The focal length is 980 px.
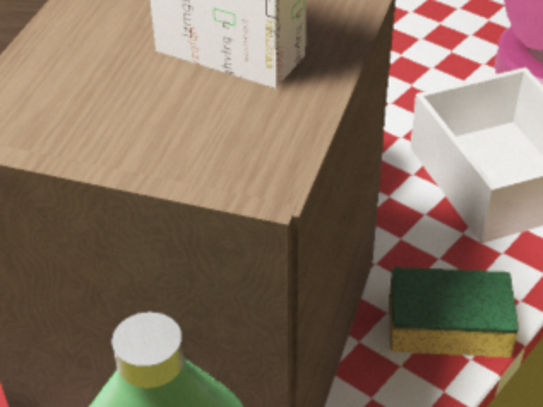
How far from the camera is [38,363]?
0.687 meters

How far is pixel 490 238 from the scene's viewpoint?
35.57 inches

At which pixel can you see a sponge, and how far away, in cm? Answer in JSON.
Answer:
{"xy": [453, 312], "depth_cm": 79.3}

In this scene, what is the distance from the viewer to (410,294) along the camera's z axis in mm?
808

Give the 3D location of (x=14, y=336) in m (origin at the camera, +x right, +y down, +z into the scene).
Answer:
(-0.178, 0.092, 0.673)

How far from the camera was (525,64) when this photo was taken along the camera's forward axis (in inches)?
41.38

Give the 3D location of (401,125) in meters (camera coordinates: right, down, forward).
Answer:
(0.136, -0.081, 1.033)

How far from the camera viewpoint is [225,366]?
2.036 feet

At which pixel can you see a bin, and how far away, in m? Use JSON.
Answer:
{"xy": [507, 149], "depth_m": 0.997}

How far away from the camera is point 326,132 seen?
575 mm

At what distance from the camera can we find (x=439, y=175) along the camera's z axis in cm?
95.4

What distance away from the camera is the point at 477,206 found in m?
0.893
